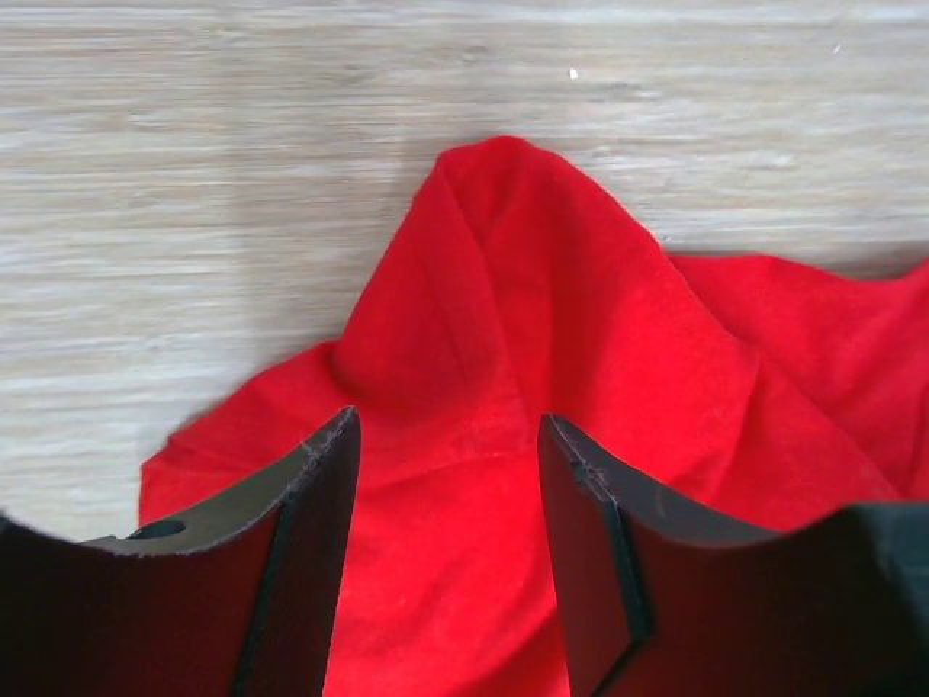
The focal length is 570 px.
Q1. Quick one: lateral offset from the jaws to the red cloth at (x=759, y=381)? Answer in cm.
A1. right: 10.9 cm

Q2. What is the remaining forward travel for the fingers to reach the red cloth at (x=759, y=381)? Answer in cm.
A2. 3.9 cm

